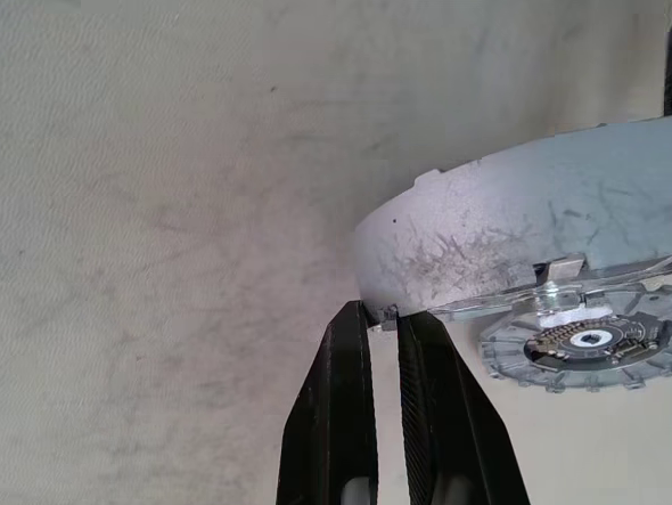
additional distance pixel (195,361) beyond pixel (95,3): 5 centimetres
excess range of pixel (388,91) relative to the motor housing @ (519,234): 7 centimetres
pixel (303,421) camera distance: 7 centimetres
